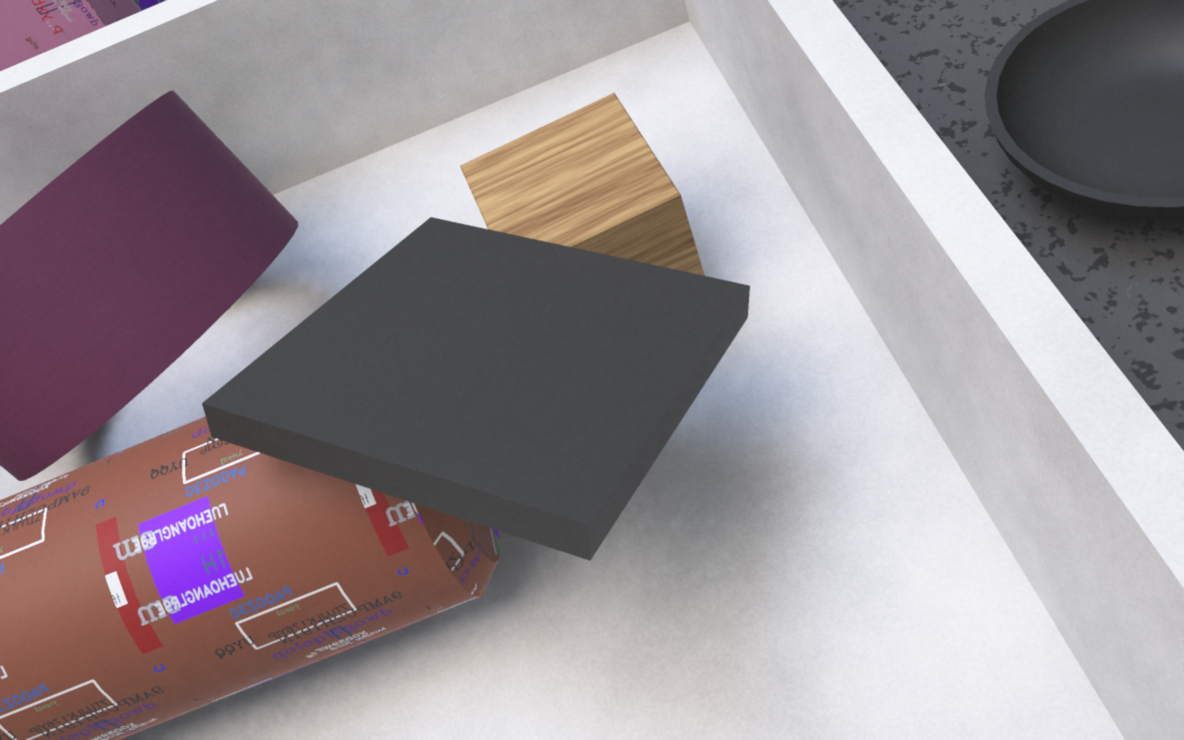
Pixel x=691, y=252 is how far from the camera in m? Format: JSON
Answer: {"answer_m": 0.282}
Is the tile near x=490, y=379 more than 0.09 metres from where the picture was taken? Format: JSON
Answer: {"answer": true}
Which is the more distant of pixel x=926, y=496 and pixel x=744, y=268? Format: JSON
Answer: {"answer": "pixel x=744, y=268"}
